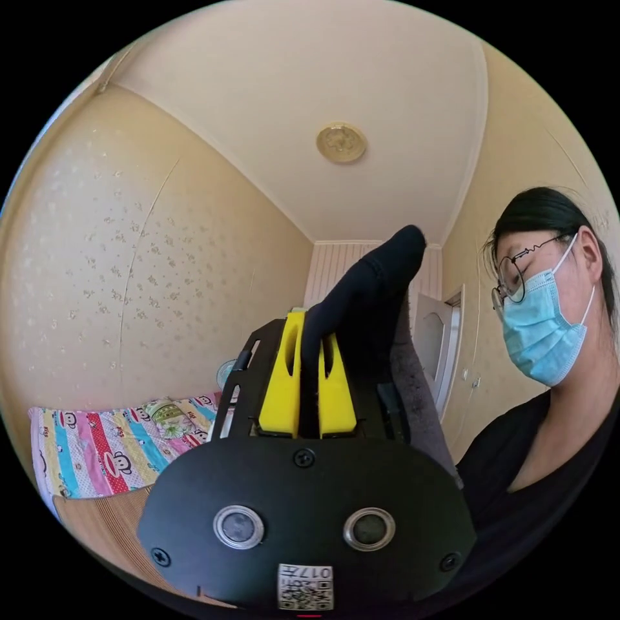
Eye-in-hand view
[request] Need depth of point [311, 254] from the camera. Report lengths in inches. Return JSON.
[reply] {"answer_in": 145.3}
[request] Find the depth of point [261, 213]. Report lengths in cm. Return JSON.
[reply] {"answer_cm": 242.2}
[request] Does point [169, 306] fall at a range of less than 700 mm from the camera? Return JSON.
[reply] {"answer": false}
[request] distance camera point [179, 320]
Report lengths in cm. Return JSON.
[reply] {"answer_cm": 160.6}
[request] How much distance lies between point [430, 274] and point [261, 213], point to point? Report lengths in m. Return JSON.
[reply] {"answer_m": 2.884}
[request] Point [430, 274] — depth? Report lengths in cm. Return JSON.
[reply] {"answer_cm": 264.4}
